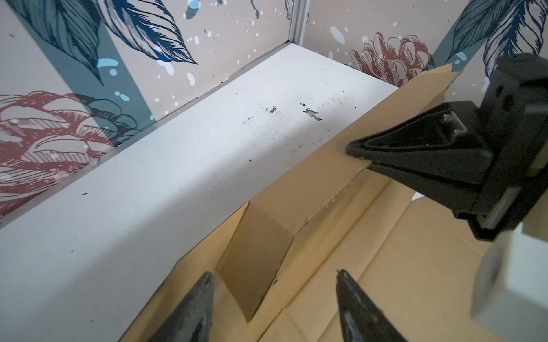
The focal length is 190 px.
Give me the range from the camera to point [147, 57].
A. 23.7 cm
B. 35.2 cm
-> B
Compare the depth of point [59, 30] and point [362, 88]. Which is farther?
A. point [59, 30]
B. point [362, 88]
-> B
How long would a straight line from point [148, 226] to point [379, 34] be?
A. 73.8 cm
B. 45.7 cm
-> A
